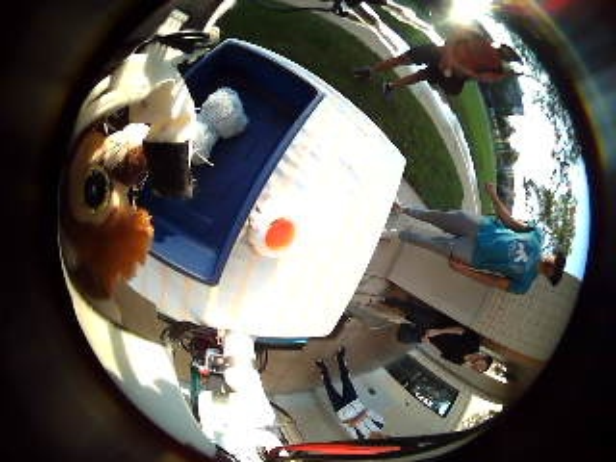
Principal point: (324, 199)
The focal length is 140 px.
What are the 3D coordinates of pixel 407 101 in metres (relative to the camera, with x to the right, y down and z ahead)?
(1.136, -1.499, 1.442)

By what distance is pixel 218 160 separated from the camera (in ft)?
0.787

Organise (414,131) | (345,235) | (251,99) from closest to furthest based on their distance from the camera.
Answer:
(251,99) → (345,235) → (414,131)

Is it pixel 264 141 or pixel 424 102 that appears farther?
pixel 424 102

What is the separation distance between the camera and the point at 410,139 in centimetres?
155.4

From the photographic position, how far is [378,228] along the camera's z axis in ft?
1.494

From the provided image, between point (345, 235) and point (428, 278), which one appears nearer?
point (345, 235)

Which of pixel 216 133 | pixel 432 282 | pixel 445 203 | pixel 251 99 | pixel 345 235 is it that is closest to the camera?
pixel 216 133

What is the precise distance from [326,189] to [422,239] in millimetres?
1326

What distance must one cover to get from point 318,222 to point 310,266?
118mm

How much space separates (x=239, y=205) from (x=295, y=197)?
0.399ft

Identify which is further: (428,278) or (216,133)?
(428,278)

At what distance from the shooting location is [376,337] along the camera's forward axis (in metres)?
1.897

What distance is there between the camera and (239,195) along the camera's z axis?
269 mm

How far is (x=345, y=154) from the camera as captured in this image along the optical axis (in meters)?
0.366

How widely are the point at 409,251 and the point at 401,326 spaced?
0.930 m

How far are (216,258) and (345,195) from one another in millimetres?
333

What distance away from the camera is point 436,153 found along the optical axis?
1856 mm

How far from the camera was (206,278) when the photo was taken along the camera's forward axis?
177mm

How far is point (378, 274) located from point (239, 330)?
1686mm

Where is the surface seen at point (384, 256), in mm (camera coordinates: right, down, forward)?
(745, 534, 1632)

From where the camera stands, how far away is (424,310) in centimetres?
120.3

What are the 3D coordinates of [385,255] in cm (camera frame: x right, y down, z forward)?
(77.3, 51.4, 164.1)
